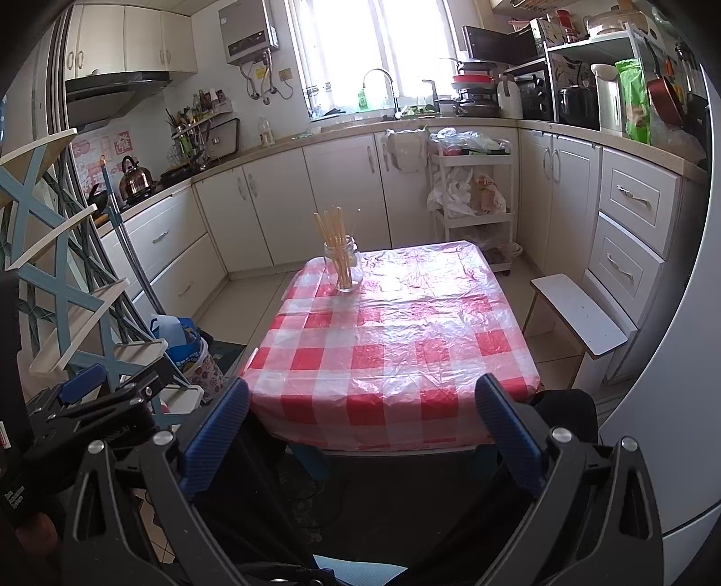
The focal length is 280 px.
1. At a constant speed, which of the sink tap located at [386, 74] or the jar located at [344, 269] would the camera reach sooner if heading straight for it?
the jar
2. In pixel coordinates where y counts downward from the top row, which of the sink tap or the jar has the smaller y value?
the sink tap
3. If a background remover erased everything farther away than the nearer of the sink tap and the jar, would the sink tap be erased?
yes
